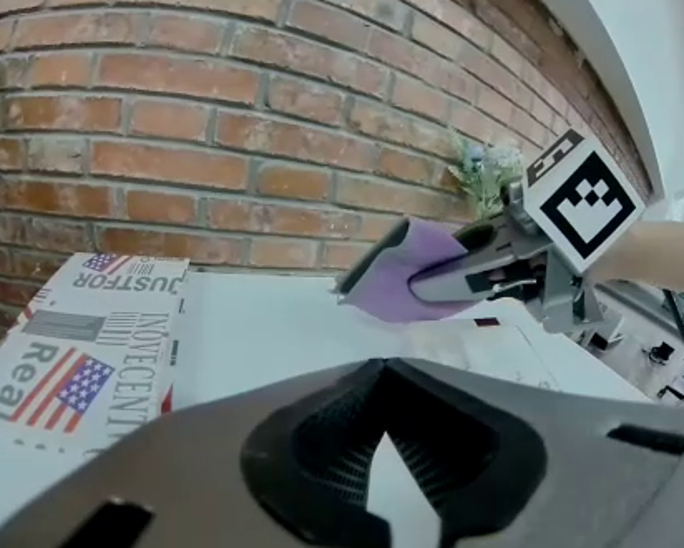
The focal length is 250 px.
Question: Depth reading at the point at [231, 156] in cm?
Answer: around 31.3 cm

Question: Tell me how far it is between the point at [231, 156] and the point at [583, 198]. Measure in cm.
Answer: around 38.3 cm

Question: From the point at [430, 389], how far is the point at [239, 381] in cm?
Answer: around 21.2 cm

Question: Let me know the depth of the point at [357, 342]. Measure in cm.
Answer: around 31.5 cm

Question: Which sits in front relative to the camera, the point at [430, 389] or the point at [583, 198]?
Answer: the point at [430, 389]

